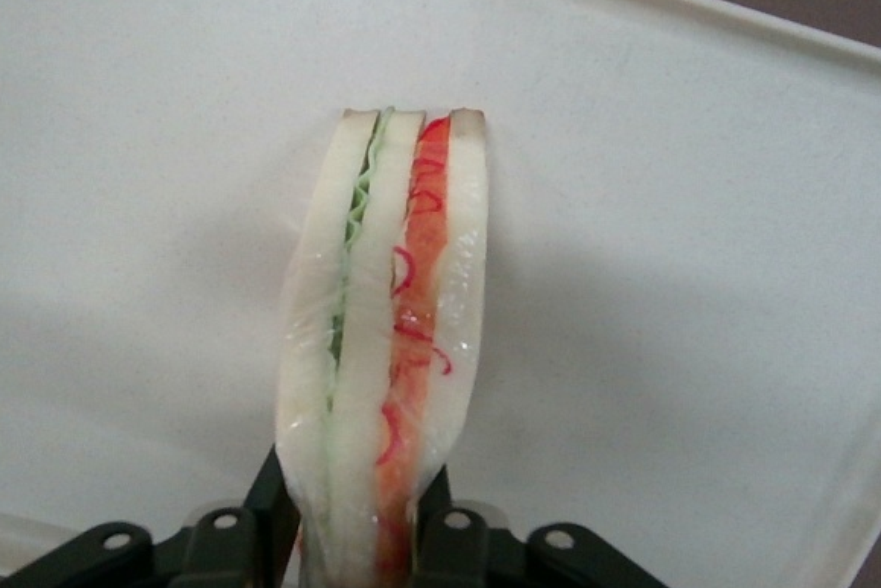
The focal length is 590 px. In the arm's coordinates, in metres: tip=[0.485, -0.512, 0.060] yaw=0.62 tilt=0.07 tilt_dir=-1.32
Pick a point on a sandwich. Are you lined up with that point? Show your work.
Sandwich: at (388, 352)
Where the gripper would land: (360, 472)
Gap right in the picture ~ 0.009 m
Gap up in the picture ~ 0.042 m
Picture right, in the arm's axes = (cos(yaw), sin(yaw)) = (cos(0.62), sin(0.62)) = (0.814, 0.581)
Picture up, in the arm's axes = (-sin(yaw), cos(yaw)) = (-0.581, 0.814)
Move = gap right * picture right + gap up * picture up = 0.009 * (0.814, 0.581) + 0.042 * (-0.581, 0.814) = (-0.017, 0.039) m
Goal = tip + move = (0.485, -0.512) + (-0.017, 0.039) = (0.468, -0.473) m
Distance to move = sqrt((-0.017)**2 + 0.039**2) = 0.043 m
Lined up (within 0.02 m)? 0.043 >= 0.02, so no
